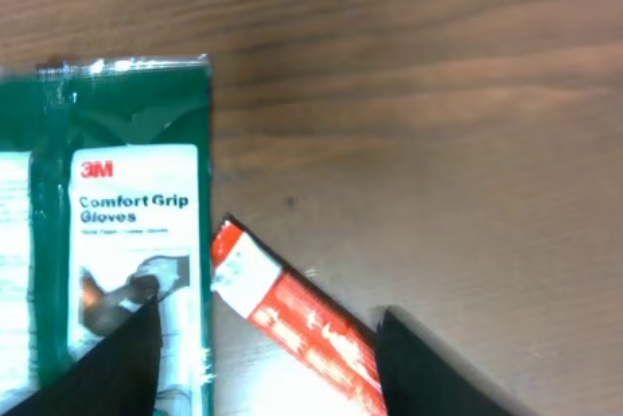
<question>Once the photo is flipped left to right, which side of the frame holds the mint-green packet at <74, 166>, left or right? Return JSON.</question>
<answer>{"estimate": "right"}</answer>
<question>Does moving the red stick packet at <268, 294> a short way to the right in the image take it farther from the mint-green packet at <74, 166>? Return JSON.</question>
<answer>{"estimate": "yes"}</answer>
